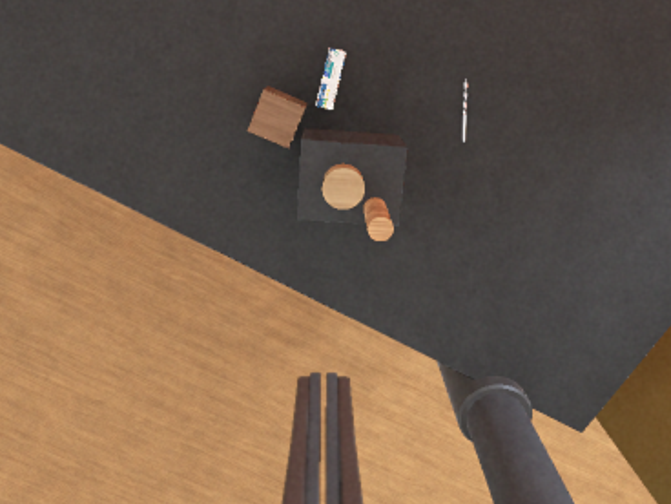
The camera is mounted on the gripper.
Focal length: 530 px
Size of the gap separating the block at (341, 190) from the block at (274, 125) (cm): 0.7
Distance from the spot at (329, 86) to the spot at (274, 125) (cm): 6.8
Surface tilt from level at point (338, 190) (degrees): 0
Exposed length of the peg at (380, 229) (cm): 5.9
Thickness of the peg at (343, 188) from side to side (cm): 3.9
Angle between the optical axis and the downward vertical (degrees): 22
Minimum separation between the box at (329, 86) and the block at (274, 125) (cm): 1.1
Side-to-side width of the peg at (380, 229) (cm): 2.2
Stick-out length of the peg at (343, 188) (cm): 1.8
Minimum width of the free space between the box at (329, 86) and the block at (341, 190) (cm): 2.8
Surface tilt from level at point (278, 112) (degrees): 0
